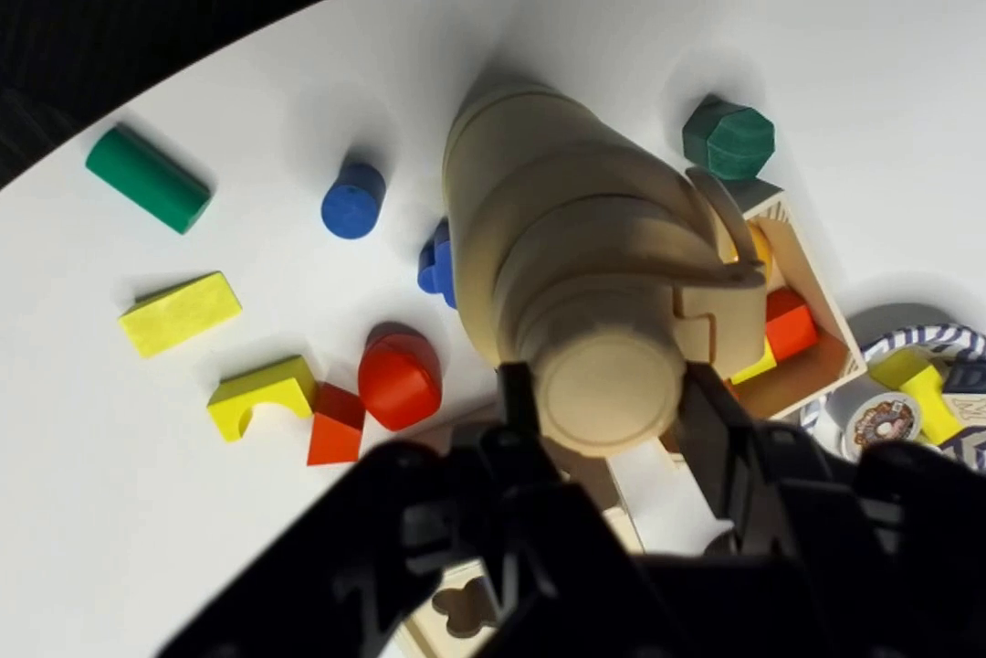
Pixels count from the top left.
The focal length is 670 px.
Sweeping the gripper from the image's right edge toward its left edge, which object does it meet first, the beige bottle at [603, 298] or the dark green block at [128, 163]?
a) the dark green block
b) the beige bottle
b
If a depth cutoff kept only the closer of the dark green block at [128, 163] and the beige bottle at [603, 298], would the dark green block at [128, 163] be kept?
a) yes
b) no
b
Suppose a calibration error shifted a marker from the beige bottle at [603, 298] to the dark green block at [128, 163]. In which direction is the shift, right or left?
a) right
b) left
b
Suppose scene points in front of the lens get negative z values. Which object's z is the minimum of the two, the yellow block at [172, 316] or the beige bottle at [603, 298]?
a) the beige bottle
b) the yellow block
b
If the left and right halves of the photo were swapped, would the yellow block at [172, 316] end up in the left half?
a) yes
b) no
b
